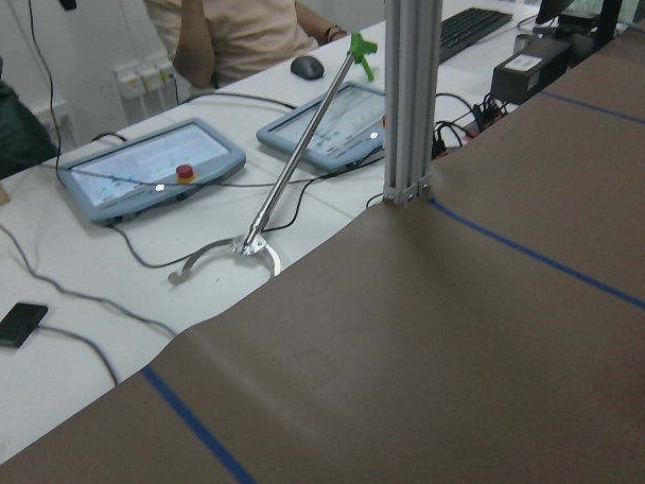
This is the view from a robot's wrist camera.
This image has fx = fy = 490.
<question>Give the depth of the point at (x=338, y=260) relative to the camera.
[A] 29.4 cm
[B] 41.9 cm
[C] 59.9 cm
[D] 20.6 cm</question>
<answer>C</answer>
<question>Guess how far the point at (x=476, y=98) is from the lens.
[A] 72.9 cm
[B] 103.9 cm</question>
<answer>B</answer>
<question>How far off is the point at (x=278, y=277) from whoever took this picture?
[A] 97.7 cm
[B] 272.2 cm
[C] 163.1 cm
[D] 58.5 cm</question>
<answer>D</answer>
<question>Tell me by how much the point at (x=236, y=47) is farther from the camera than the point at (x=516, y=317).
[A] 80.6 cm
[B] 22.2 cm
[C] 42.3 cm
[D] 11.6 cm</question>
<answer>A</answer>
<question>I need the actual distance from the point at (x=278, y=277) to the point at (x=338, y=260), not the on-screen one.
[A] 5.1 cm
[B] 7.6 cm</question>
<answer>B</answer>
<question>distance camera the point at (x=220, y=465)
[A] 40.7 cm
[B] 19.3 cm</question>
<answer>A</answer>
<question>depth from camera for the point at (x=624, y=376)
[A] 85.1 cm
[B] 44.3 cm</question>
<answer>B</answer>
